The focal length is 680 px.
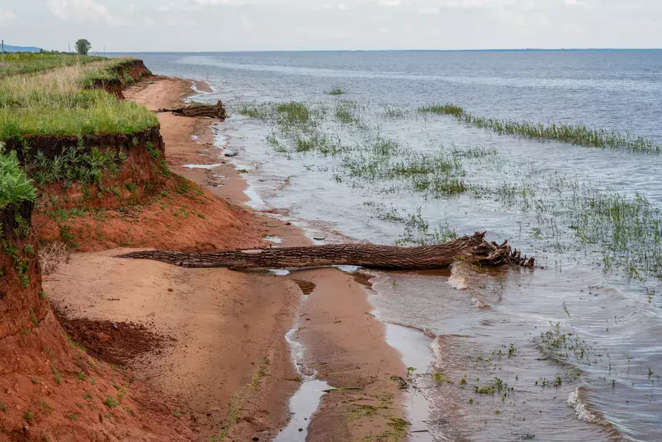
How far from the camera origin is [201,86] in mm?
78477

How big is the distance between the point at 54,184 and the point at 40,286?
6.37m

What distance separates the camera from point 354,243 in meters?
15.9

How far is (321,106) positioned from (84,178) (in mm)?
43063

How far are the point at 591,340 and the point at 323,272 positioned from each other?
5422 millimetres

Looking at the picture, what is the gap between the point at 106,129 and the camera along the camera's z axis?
14540 millimetres

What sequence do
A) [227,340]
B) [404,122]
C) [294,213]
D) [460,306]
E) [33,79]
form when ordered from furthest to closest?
[404,122]
[33,79]
[294,213]
[460,306]
[227,340]

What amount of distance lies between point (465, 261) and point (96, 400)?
380 inches

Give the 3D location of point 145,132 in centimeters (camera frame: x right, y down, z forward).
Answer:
(-431, -205, 1559)

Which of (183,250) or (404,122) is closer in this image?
(183,250)

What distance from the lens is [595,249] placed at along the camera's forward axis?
663 inches

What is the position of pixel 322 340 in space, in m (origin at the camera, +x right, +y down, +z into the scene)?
(-0.15, 1.92, 10.94)

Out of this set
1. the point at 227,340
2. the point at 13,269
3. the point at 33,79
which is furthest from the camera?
the point at 33,79

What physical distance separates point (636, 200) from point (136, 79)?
190 ft

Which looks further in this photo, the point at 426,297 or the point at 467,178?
the point at 467,178

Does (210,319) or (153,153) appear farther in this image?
(153,153)

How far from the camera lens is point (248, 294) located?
1255cm

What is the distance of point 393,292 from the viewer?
13.5 meters

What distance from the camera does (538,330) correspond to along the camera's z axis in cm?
1180

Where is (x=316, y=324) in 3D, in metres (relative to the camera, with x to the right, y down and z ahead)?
(-0.26, 1.77, 11.58)

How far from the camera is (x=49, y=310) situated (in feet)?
25.0

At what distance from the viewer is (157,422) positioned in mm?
7548

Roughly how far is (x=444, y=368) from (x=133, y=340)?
14.9 feet
